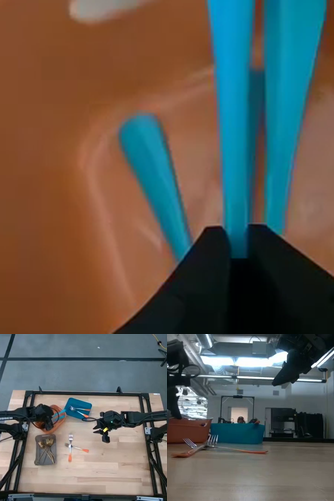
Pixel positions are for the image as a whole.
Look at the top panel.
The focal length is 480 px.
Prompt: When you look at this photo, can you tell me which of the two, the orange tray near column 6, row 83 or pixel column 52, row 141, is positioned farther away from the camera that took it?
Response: pixel column 52, row 141

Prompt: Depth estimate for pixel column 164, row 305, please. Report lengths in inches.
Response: 2.7 inches

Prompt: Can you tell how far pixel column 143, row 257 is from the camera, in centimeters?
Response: 18.8 centimeters

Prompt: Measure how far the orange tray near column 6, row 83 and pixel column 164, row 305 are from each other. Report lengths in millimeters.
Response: 108 millimeters

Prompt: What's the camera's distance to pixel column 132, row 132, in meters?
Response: 0.197 meters

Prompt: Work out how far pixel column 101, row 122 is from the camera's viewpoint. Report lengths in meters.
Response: 0.198 meters

